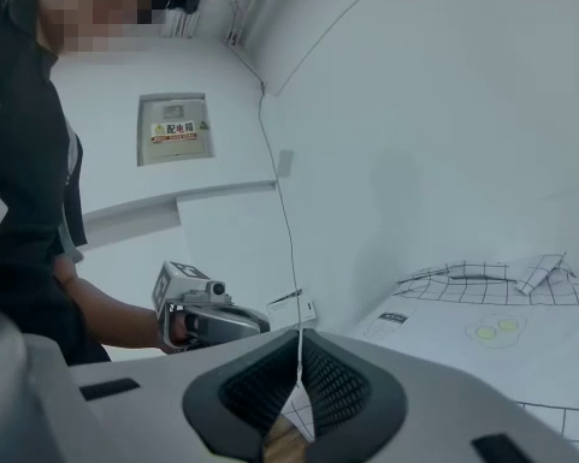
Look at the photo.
how far behind the point at 206,338, depth-wise, is the point at 204,279?
Just about 0.086 m.

depth of the point at 207,339
The point at 207,339 sits about 0.170 m away.

Determine the distance from the point at 207,339 to the point at 204,279.
That's roughly 0.104 m.

